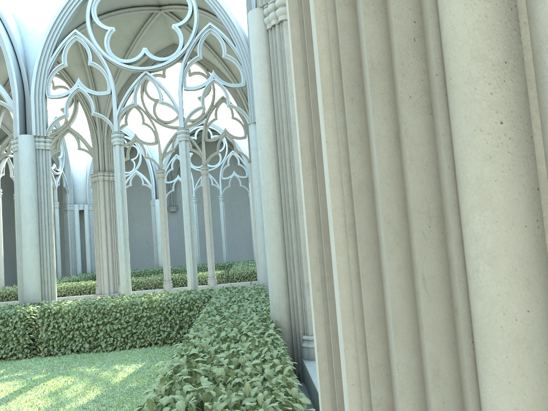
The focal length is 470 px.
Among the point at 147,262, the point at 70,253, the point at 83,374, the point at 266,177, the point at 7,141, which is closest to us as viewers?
the point at 266,177

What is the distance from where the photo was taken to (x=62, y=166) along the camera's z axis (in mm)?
20798

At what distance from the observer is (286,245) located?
4.60m

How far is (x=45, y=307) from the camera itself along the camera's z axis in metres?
7.96

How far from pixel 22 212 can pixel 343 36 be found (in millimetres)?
9302

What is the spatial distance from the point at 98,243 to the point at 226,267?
324 inches

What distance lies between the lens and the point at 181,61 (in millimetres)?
14280

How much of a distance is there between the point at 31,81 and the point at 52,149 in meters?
4.83

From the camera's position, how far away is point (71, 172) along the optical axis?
21.5 metres

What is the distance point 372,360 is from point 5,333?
881 cm

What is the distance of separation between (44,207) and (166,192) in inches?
687

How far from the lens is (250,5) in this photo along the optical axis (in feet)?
29.6

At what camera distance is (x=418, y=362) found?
823 mm

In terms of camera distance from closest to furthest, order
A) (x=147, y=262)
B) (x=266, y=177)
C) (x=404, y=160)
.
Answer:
(x=404, y=160) < (x=266, y=177) < (x=147, y=262)

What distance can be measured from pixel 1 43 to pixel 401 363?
10.7 m

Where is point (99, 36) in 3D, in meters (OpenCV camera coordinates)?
(-4.63, -4.47, 12.57)

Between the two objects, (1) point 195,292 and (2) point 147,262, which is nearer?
(1) point 195,292

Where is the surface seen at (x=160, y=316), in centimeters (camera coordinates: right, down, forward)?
(-192, 187, 803)

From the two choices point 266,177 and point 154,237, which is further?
point 154,237

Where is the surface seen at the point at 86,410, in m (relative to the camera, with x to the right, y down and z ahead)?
(-1.98, 2.16, 5.00)

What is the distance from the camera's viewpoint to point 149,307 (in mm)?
8100

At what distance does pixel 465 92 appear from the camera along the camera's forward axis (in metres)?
0.76

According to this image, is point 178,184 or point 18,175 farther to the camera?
point 178,184
